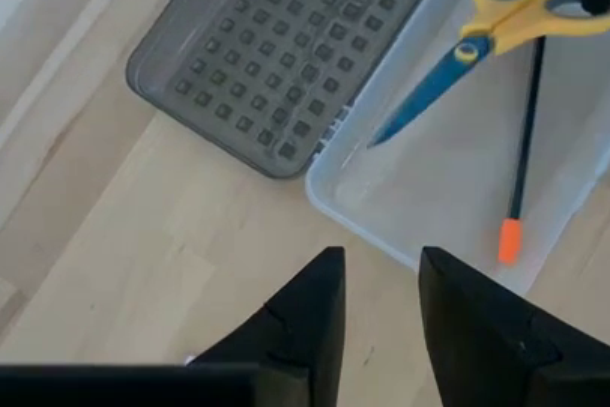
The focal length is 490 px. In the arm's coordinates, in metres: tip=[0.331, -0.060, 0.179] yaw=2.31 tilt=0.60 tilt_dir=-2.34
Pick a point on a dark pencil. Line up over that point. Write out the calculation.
Dark pencil: at (508, 245)
Where the gripper would land: (368, 302)
Gap right in the picture ≈ 0.082 m
Gap up in the picture ≈ 0.031 m
Picture right, in the arm's axes = (cos(yaw), sin(yaw)) = (cos(2.31), sin(2.31)) = (-0.674, 0.739)
Picture up, in the arm's axes = (-sin(yaw), cos(yaw)) = (-0.739, -0.674)
Move = gap right × picture right + gap up × picture up = 0.082 × (-0.674, 0.739) + 0.031 × (-0.739, -0.674) = (-0.078, 0.040) m
Target = tip + move = (0.331, -0.060) + (-0.078, 0.040) = (0.253, -0.020) m
Distance to move = √((-0.078)² + 0.040²) = 0.088 m
Lined up already (within 0.02 m)? 0.088 ≥ 0.02, so no
